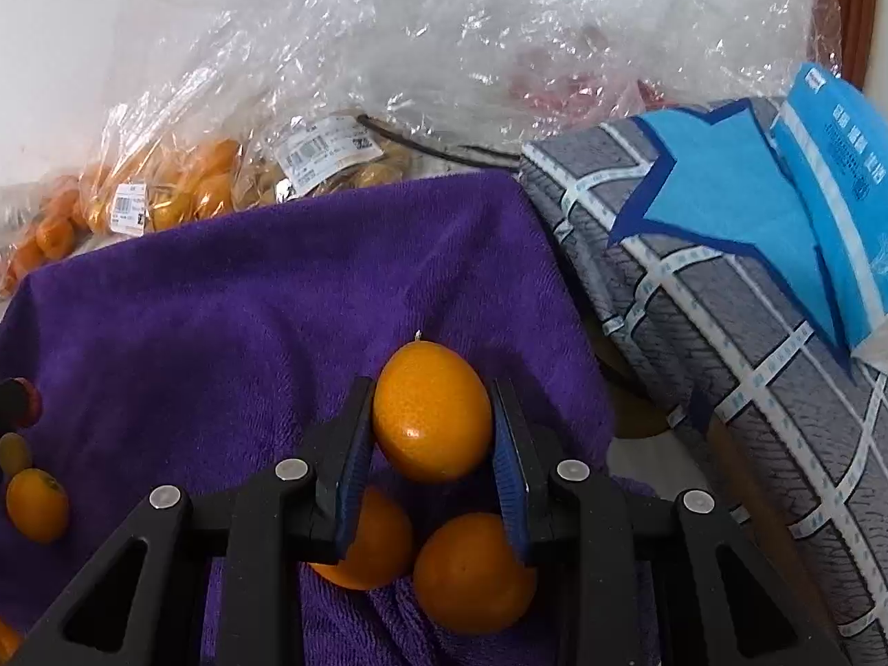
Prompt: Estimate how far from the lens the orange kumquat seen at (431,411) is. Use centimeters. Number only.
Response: 9.8

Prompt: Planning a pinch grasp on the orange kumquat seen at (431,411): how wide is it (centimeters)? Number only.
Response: 3.0

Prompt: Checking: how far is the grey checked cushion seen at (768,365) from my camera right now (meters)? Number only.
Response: 0.087

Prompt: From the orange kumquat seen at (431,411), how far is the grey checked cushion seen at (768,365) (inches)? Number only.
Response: 3.6

